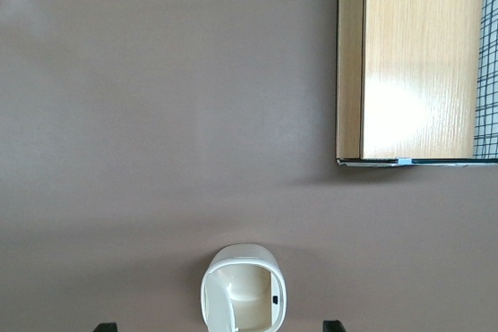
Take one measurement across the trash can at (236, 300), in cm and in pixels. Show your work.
Real size ≈ 13.6 cm
Opposite edges: (202, 312), (284, 285)
Apparent size = √((284 − 202)² + (312 − 285)²) = 86 px
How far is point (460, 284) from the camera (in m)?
0.667
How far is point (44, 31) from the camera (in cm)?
62.7
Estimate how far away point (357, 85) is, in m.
0.562
